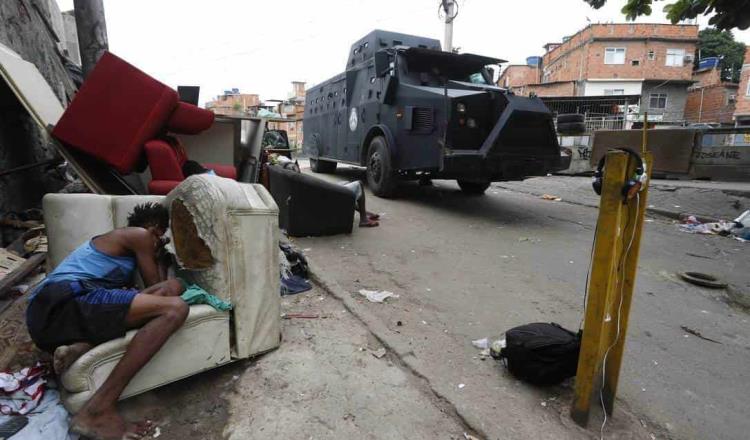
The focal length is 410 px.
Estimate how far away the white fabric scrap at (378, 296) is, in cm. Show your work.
Edges: (359, 293), (398, 296)
True span ≈ 32.0 cm
Span in the image = √((398 − 359)² + (296 − 293)²) = 39 px
Depth = focal length × true span ÷ span in the image = 410 × 32.0 ÷ 39 = 336.4 cm
